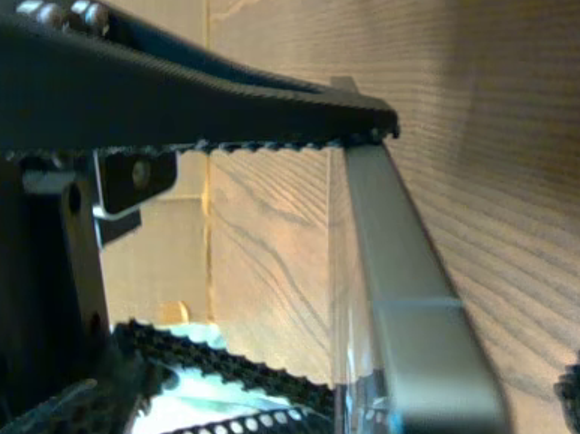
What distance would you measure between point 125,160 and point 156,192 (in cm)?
2.0

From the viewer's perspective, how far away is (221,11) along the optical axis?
62.2 cm

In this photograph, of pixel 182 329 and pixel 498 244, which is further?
pixel 182 329

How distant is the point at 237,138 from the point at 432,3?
0.576 ft

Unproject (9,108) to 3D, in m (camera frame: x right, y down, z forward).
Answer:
(-0.034, -0.013, 0.061)

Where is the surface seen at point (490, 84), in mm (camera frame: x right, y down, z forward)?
(76, -50, 181)

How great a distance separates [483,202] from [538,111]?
0.042 meters

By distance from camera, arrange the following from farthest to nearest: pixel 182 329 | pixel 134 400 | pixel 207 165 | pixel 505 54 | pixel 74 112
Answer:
pixel 182 329
pixel 207 165
pixel 505 54
pixel 134 400
pixel 74 112

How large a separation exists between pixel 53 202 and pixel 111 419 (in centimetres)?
5.4

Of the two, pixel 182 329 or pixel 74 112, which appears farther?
pixel 182 329

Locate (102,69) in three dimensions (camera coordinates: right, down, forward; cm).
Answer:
(-2.4, -1.9, 6.4)

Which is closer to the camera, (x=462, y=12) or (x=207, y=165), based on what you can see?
(x=462, y=12)

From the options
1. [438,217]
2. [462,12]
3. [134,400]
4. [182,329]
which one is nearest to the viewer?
[134,400]

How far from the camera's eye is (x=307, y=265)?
37.6cm

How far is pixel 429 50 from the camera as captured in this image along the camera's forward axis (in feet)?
0.712

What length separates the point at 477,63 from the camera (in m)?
0.188

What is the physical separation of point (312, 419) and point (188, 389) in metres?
0.036

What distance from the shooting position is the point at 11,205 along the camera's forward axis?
10.1cm

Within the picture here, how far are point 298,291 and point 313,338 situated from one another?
4.5cm

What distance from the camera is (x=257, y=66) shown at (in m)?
0.479

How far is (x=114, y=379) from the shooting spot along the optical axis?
13.2 cm

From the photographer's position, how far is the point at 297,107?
3.07 inches

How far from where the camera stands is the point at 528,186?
166mm
